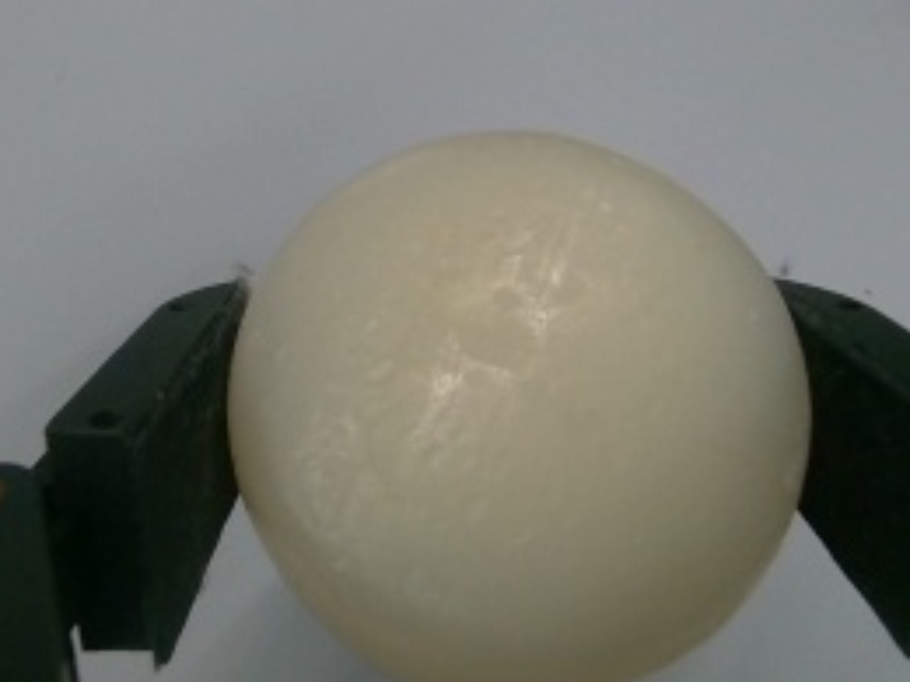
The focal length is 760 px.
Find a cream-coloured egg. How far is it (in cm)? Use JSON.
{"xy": [519, 407], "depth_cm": 7.2}
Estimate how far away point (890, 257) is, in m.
0.187
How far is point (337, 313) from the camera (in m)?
0.079
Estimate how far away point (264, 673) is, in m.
0.142
